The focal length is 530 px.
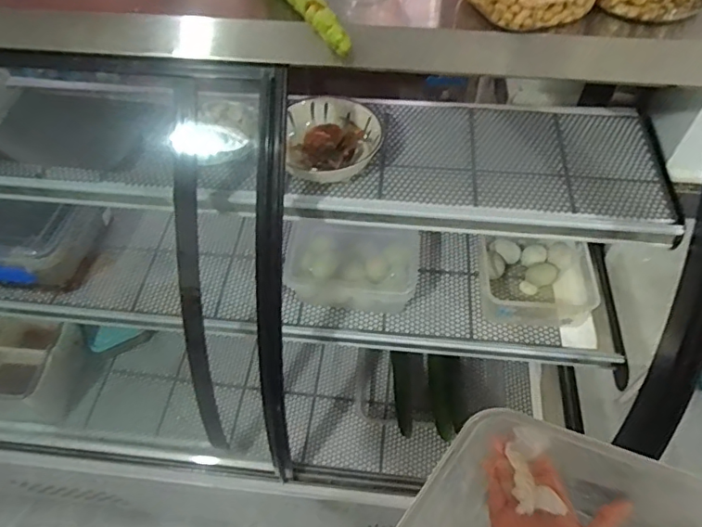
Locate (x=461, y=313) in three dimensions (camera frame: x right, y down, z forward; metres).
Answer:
(0.211, 0.095, 1.012)

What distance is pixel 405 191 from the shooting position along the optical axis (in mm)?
846

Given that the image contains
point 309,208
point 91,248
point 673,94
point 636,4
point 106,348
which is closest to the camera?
point 636,4

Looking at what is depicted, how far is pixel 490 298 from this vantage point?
3.201 feet

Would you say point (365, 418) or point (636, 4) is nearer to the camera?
point (636, 4)

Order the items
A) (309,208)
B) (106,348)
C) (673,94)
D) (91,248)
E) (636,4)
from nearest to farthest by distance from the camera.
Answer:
(636,4) < (309,208) < (673,94) < (91,248) < (106,348)

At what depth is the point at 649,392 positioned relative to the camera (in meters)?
0.85

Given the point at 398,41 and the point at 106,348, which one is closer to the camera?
the point at 398,41

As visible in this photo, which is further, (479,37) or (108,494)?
(108,494)

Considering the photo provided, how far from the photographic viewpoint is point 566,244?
3.413 feet

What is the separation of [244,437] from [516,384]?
0.61 metres

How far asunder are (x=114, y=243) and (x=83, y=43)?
1.434ft

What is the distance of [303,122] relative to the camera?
2.931 ft

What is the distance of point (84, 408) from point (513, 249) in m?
0.97

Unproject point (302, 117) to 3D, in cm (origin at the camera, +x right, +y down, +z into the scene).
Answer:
(-8.1, -24.6, 89.2)

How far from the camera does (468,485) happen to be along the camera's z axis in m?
0.49

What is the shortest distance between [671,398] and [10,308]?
1163 millimetres

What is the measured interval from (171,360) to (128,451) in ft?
0.70

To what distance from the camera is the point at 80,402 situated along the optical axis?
45.60 inches

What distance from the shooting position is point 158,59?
0.71 meters

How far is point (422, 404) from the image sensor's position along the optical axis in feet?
3.69

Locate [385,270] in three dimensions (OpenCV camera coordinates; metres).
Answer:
(0.066, 0.013, 1.014)

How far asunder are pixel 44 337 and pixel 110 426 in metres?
0.28
